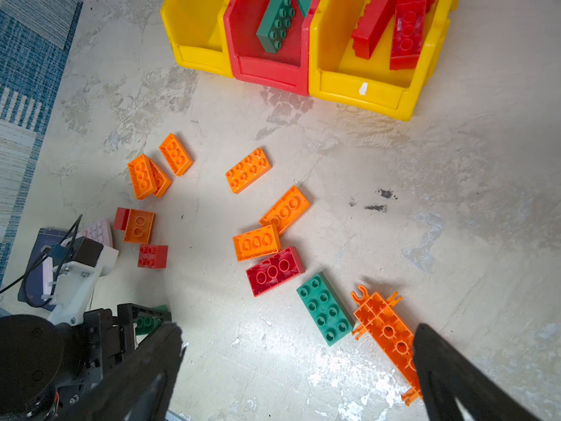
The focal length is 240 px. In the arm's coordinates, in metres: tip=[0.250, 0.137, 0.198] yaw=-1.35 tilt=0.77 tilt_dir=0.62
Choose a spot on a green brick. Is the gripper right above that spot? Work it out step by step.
Green brick: pixel (325, 307)
Spot straight below the gripper: (350, 295)
Gap right in the image ≈ -0.027 m
Gap up in the image ≈ -0.011 m
Image right, in the arm's axes = (cos(yaw), sin(yaw)) = (cos(-1.35), sin(-1.35)) = (0.219, -0.976)
Image up, in the arm's axes = (-sin(yaw), cos(yaw)) = (0.976, 0.219)
Move = gap right × image right + gap up × image up = -0.027 × (0.219, -0.976) + (-0.011) × (0.976, 0.219) = (-0.017, 0.024) m
Target = tip + move = (0.250, 0.137) + (-0.017, 0.024) = (0.233, 0.161) m
Length of the move = √((-0.017)² + 0.024²) = 0.029 m
Lined up (within 0.02 m)? 0.029 ≥ 0.02, so no
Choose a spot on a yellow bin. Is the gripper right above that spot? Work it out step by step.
Yellow bin: pixel (348, 79)
Spot straight below the gripper: (350, 295)
Gap right in the image ≈ 0.015 m
Gap up in the image ≈ 0.211 m
Image right, in the arm's axes = (cos(yaw), sin(yaw)) = (cos(-1.35), sin(-1.35)) = (0.219, -0.976)
Image up, in the arm's axes = (-sin(yaw), cos(yaw)) = (0.976, 0.219)
Move = gap right × image right + gap up × image up = 0.015 × (0.219, -0.976) + 0.211 × (0.976, 0.219) = (0.209, 0.032) m
Target = tip + move = (0.250, 0.137) + (0.209, 0.032) = (0.459, 0.169) m
Length of the move = √(0.209² + 0.032²) = 0.211 m
Lined up (within 0.02 m)? 0.211 ≥ 0.02, so no
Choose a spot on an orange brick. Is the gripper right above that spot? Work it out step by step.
Orange brick: pixel (255, 165)
Spot straight below the gripper: (350, 295)
Gap right in the image ≈ -0.119 m
Gap up in the image ≈ 0.153 m
Image right, in the arm's axes = (cos(yaw), sin(yaw)) = (cos(-1.35), sin(-1.35)) = (0.219, -0.976)
Image up, in the arm's axes = (-sin(yaw), cos(yaw)) = (0.976, 0.219)
Move = gap right × image right + gap up × image up = -0.119 × (0.219, -0.976) + 0.153 × (0.976, 0.219) = (0.123, 0.150) m
Target = tip + move = (0.250, 0.137) + (0.123, 0.150) = (0.373, 0.287) m
Length of the move = √(0.123² + 0.150²) = 0.194 m
Lined up (within 0.02 m)? 0.194 ≥ 0.02, so no
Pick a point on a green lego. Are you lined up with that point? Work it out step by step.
Green lego: pixel (276, 22)
Spot straight below the gripper: (350, 295)
Gap right in the image ≈ -0.076 m
Gap up in the image ≈ 0.328 m
Image right, in the arm's axes = (cos(yaw), sin(yaw)) = (cos(-1.35), sin(-1.35)) = (0.219, -0.976)
Image up, in the arm's axes = (-sin(yaw), cos(yaw)) = (0.976, 0.219)
Move = gap right × image right + gap up × image up = -0.076 × (0.219, -0.976) + 0.328 × (0.976, 0.219) = (0.303, 0.146) m
Target = tip + move = (0.250, 0.137) + (0.303, 0.146) = (0.553, 0.283) m
Length of the move = √(0.303² + 0.146²) = 0.336 m
Lined up (within 0.02 m)? 0.336 ≥ 0.02, so no
